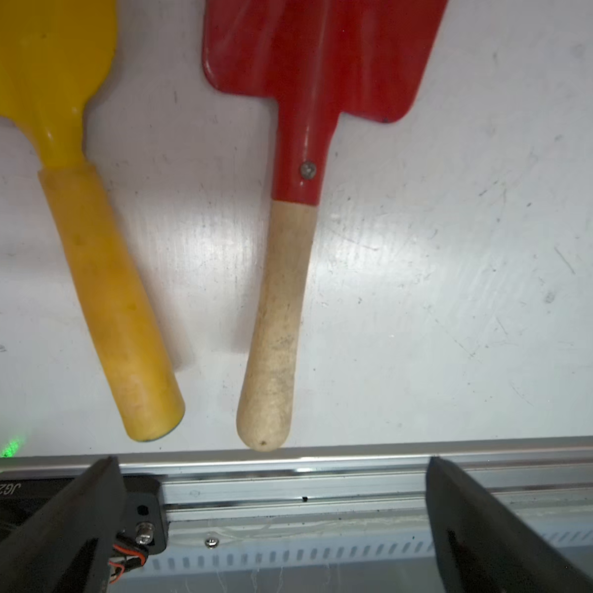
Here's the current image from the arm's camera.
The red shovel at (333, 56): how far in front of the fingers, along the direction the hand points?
Roughly 59 millimetres.
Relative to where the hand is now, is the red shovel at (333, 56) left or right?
Right.
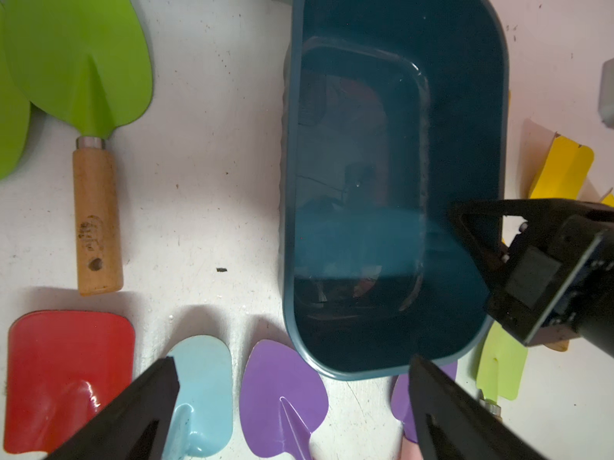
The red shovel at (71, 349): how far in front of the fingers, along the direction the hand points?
Roughly 48 millimetres.
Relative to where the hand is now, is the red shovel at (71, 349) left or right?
Left.
